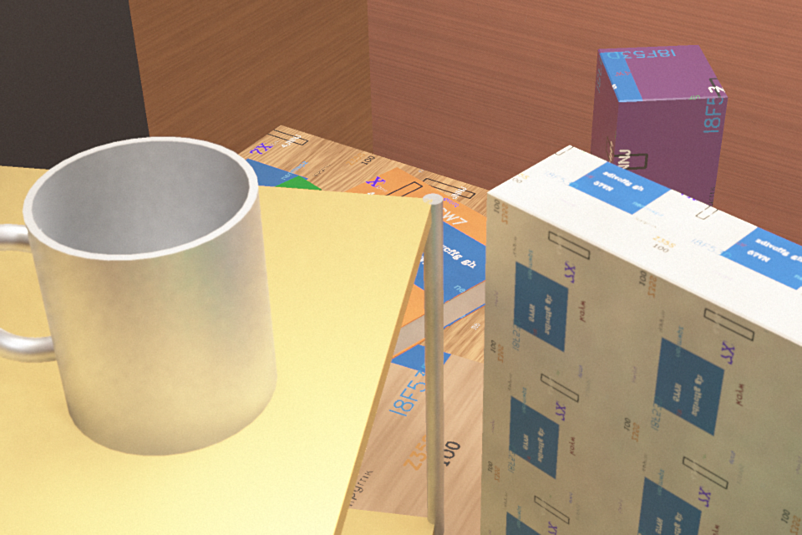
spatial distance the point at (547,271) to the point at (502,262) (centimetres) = 2.6
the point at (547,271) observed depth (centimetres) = 51.9
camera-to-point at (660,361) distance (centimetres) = 49.4
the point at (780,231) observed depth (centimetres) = 112.3
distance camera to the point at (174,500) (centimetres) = 45.8
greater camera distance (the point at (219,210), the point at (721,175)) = point at (721,175)
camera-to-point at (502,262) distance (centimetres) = 53.8
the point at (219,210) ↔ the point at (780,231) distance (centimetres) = 74.4
